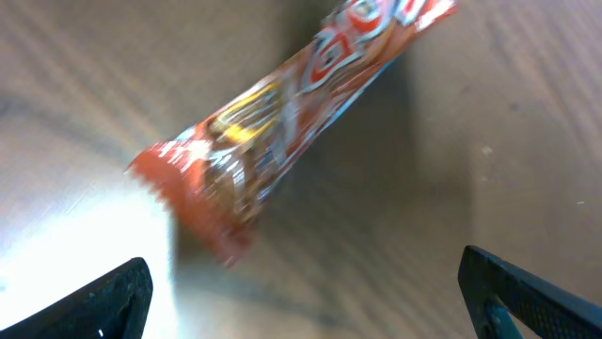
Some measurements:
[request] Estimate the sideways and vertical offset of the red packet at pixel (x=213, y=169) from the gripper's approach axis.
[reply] left: 1.2 in and up: 1.0 in
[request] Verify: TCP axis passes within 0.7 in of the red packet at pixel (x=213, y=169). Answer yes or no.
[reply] no
